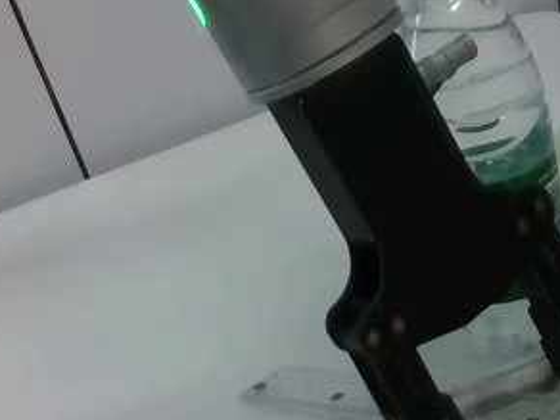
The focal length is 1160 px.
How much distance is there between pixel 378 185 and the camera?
36.1cm

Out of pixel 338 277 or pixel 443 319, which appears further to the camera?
pixel 338 277

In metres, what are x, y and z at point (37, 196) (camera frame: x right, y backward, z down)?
(-0.176, -0.887, -0.009)

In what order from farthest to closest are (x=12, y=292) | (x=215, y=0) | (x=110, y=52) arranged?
1. (x=110, y=52)
2. (x=12, y=292)
3. (x=215, y=0)

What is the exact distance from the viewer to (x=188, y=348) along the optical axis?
0.58 m

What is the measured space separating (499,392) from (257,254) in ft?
0.78

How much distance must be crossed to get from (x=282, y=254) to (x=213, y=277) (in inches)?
1.59

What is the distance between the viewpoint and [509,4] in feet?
3.13

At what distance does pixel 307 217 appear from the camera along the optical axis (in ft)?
2.27

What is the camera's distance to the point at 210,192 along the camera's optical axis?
0.78m

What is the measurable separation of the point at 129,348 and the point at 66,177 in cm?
31.4

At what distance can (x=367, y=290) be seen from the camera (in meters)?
0.39

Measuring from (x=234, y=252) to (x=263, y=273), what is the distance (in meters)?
0.04

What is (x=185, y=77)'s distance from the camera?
0.89 m

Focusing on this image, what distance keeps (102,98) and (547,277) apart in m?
0.53

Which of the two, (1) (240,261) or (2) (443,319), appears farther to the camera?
(1) (240,261)

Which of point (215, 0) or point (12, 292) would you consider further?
point (12, 292)

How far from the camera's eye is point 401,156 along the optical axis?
1.185 ft

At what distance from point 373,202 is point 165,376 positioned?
0.23 metres

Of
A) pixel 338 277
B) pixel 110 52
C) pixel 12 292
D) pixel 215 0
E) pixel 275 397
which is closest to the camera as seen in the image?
pixel 215 0

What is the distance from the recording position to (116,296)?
66.8cm

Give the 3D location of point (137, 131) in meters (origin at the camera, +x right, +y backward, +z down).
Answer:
(-0.105, -0.896, -0.058)

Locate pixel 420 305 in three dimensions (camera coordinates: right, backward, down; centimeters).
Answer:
(4.6, -37.5, 3.1)
